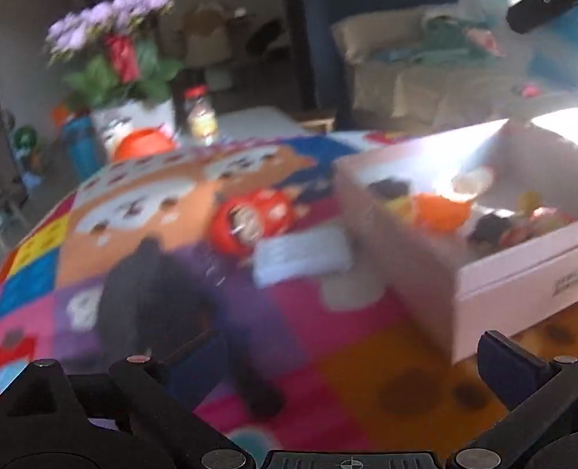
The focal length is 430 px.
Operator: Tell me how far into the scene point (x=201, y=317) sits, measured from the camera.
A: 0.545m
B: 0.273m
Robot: B
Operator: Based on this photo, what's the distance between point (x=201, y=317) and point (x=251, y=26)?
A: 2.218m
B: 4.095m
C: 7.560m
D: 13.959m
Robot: B
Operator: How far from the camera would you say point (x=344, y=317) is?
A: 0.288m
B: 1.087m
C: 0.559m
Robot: A
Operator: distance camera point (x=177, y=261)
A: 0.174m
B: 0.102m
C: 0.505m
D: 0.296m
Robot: D
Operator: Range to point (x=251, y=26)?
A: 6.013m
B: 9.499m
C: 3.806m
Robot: C
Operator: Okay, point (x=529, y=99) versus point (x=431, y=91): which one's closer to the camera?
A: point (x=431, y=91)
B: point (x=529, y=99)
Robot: B
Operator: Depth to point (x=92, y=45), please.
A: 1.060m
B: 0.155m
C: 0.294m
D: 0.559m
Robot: A
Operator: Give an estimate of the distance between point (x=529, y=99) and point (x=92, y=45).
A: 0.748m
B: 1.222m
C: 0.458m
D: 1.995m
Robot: B
